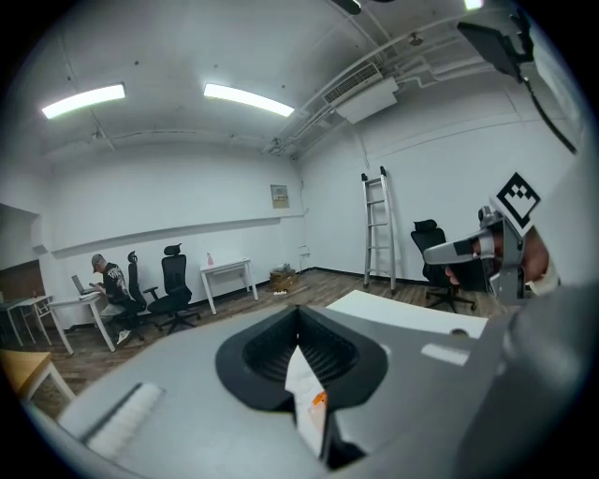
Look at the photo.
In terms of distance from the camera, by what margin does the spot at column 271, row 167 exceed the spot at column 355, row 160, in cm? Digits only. 65
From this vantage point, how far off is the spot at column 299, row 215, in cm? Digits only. 300
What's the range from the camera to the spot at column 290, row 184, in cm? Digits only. 288
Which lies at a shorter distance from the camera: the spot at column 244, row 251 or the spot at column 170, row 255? spot at column 170, row 255
